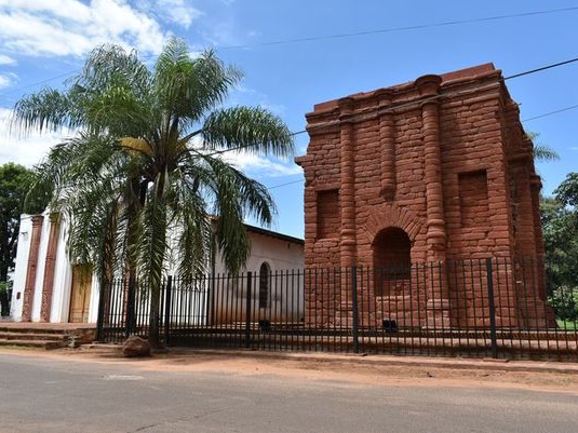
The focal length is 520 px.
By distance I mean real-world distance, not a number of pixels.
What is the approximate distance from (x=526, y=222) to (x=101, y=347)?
13.0 metres

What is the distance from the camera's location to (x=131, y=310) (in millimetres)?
14212

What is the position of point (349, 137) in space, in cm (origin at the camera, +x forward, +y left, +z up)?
(1523, -177, 231)

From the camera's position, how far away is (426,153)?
546 inches

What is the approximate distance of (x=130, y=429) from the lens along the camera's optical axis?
4.78 meters

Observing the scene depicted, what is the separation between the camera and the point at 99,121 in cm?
1180

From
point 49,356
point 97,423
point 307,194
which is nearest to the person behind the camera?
point 97,423

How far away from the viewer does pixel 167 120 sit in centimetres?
1305

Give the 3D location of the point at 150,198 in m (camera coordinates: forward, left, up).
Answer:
(12.45, 3.30, 0.44)

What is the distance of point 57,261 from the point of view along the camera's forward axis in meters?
22.4

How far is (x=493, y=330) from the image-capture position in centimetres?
973

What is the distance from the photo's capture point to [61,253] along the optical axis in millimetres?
22338

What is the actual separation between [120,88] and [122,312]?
7.26m

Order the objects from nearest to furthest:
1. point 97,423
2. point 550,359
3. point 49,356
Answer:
point 97,423 → point 550,359 → point 49,356

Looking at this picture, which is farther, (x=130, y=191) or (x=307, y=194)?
(x=307, y=194)

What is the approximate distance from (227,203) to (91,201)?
3.14 metres

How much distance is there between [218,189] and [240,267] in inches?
76.8

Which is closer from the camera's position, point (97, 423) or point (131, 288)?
point (97, 423)

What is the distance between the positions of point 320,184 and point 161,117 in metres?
5.17

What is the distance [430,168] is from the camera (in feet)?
44.9

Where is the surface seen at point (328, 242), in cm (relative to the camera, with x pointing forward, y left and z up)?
(1519, -117, -76)

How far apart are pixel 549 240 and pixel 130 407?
2976 cm

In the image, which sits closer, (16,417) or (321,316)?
(16,417)
